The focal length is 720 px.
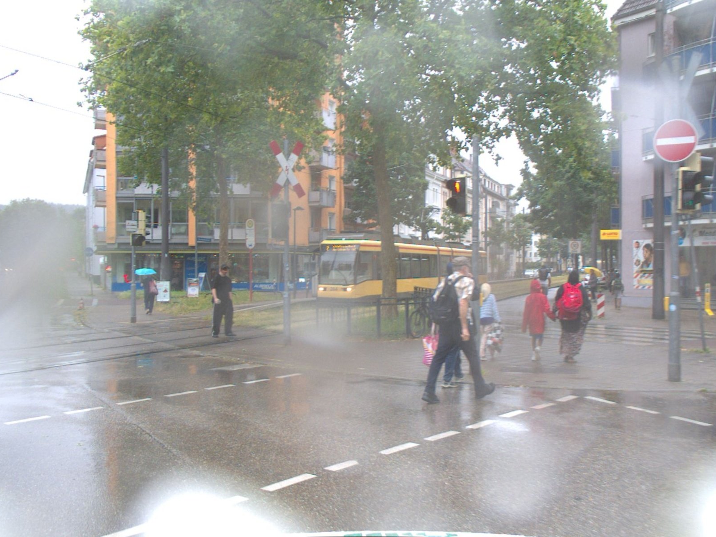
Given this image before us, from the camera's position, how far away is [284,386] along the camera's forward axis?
10270 millimetres

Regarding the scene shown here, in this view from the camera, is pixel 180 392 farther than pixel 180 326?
No

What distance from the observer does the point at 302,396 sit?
966 cm

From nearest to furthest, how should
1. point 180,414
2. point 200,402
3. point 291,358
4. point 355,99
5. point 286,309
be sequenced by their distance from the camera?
point 180,414, point 200,402, point 291,358, point 355,99, point 286,309

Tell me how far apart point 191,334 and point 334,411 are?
40.5ft

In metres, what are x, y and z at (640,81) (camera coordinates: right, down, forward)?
(4.15, -2.62, 10.57)

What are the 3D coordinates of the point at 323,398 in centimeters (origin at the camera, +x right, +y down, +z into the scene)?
(-45, 160, 933)

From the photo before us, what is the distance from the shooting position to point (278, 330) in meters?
20.5

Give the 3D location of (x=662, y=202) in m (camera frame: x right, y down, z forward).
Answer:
(4.45, -0.93, 10.55)

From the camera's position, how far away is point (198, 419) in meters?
8.09

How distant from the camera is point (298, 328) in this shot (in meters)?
21.2

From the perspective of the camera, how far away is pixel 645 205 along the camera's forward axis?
10.6 metres

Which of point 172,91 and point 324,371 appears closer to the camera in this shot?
point 324,371

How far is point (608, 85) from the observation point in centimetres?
1065

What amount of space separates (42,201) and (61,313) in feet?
16.1

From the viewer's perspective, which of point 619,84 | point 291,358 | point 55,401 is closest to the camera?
point 619,84

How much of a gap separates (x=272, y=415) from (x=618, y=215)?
240 inches

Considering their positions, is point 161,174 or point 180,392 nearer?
point 180,392

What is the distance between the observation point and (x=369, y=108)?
1971cm

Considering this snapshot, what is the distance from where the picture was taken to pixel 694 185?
31.0 m

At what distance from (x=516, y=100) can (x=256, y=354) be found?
10020mm

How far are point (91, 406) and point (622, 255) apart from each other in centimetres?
777

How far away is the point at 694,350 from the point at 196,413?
32.8ft
